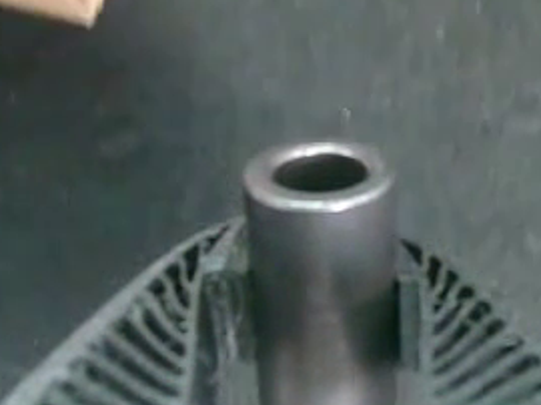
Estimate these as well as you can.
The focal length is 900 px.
**Find the depth of the dark sleeve seen at column 317, row 227.**
4.2in

**Point column 453, row 125 or point column 311, row 185, farther from camera?**
point column 453, row 125

**With point column 355, row 167 as zero, what's the depth of point column 107, row 23?**
3.8in

**Give me the depth of point column 105, row 149.**
8.2in

